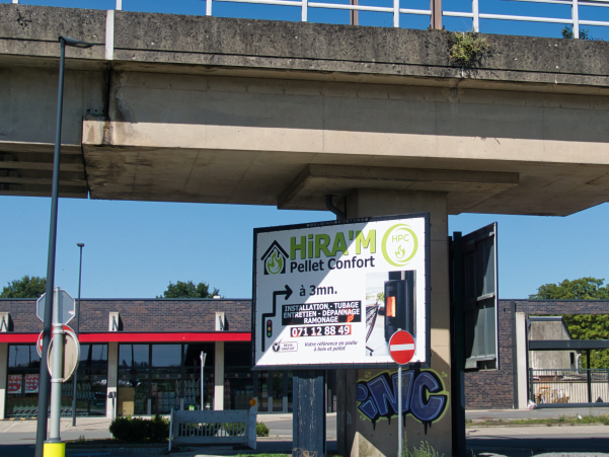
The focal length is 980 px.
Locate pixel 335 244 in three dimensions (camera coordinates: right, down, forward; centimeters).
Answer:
(66, 33, 2056)

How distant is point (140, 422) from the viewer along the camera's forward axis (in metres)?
29.2

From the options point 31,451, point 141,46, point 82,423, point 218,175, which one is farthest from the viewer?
point 82,423

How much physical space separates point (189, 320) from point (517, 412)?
17.2 metres

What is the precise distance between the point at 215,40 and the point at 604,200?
1001 centimetres

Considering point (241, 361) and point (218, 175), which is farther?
point (241, 361)

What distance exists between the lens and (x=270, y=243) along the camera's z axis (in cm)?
2178

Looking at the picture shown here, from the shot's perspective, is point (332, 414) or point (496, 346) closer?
point (496, 346)

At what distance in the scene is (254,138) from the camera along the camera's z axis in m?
17.7

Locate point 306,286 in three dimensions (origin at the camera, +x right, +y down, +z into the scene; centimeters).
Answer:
(6, 122, 2101)

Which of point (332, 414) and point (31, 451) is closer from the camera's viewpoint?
point (31, 451)

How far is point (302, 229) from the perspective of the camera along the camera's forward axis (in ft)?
69.6

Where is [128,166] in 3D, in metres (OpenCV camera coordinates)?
(-3.35, -1.19, 19.11)

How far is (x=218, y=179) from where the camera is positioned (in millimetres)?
20477

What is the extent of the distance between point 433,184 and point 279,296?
421 cm

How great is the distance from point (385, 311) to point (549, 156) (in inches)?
177

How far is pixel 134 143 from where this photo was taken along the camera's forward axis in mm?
17463

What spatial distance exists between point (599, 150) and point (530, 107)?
1.59m

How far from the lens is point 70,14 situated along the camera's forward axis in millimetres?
16936

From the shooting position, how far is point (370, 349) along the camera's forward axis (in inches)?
778

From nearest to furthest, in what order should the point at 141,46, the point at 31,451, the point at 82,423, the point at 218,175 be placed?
the point at 141,46
the point at 218,175
the point at 31,451
the point at 82,423

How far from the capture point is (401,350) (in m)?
18.9

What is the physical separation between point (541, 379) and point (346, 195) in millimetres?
40178
